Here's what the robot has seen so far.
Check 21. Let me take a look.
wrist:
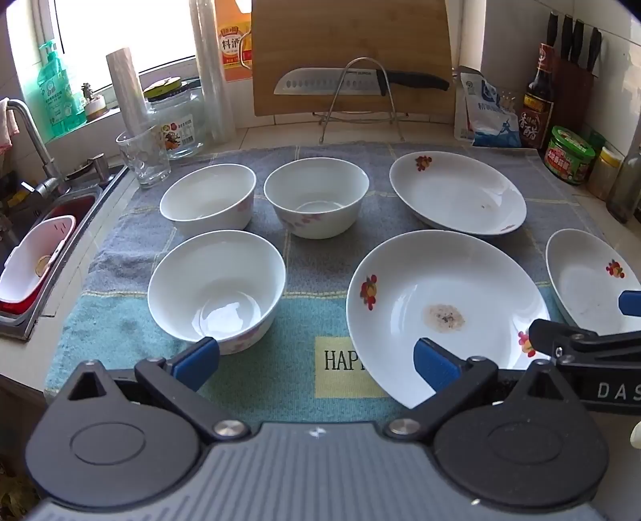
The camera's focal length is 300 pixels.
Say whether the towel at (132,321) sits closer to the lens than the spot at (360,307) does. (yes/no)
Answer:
No.
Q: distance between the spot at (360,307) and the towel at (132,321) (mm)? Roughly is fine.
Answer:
Estimated: 216 mm.
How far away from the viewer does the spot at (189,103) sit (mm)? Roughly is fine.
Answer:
Depth: 432 mm.
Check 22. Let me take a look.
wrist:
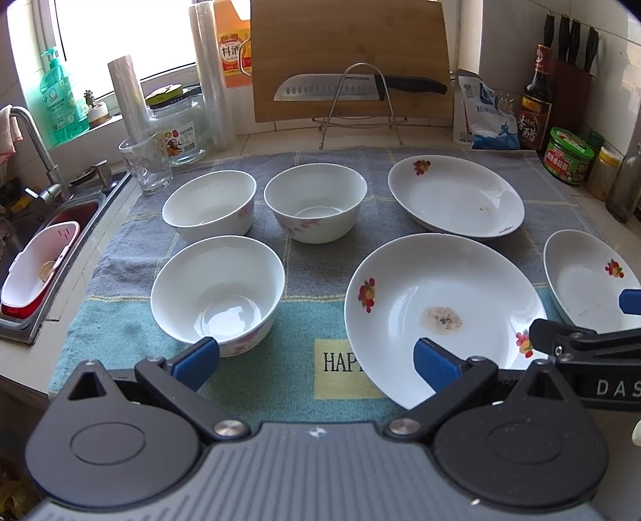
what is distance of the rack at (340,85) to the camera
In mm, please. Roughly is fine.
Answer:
The camera is 418 mm from the rack at (340,85).
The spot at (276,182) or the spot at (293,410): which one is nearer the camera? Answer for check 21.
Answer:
The nearer one is the spot at (293,410).
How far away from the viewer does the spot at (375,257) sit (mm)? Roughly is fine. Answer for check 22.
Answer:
236 mm.
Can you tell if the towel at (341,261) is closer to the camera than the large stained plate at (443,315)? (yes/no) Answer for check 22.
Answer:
No.
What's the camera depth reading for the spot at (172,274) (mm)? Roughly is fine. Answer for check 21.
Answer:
It's 225 mm away.
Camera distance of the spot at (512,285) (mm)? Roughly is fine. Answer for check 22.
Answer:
Close to 221 mm.
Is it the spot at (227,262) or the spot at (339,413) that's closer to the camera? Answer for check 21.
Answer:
The spot at (339,413) is closer to the camera.
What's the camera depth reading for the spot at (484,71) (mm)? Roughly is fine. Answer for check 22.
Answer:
The camera is 444 mm from the spot at (484,71).
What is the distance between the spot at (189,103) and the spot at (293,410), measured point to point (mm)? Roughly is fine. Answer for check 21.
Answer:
It comes to 500 mm.
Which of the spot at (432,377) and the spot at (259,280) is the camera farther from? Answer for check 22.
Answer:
The spot at (259,280) is more distant.
